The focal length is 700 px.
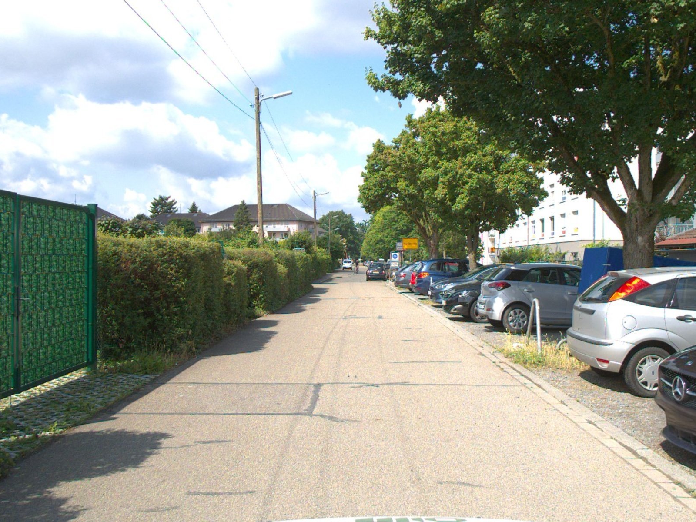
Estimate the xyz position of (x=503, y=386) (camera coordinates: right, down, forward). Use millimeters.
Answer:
(1928, 1489, 8667)

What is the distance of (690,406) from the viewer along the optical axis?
16.9 feet

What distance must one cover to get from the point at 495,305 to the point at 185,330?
23.5 feet

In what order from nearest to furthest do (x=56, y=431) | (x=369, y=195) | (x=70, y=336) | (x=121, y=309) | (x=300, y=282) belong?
1. (x=56, y=431)
2. (x=70, y=336)
3. (x=121, y=309)
4. (x=300, y=282)
5. (x=369, y=195)

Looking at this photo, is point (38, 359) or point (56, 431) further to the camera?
point (38, 359)

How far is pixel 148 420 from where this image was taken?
6.69 m

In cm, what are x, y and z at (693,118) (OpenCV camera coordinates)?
(609, -239, 1217)

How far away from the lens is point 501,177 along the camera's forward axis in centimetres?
2410

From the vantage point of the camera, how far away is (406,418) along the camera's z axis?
275 inches

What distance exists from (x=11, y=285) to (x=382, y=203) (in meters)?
35.5

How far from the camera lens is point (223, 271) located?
13927mm

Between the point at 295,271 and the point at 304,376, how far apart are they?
1771 centimetres

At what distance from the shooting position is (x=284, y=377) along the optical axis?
9.16m

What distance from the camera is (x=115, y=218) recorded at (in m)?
49.5

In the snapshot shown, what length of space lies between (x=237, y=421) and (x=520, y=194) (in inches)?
722

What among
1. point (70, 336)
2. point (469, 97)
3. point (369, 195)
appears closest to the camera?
point (70, 336)

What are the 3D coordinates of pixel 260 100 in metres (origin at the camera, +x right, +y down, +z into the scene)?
(-3.24, -5.68, 26.15)

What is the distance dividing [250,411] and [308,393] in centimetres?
114

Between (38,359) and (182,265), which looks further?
(182,265)

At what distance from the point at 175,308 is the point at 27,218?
3299 millimetres

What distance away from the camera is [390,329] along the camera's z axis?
15.8 meters

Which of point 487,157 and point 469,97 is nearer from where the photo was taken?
point 469,97

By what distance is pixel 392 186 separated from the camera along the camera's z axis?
37.7 m
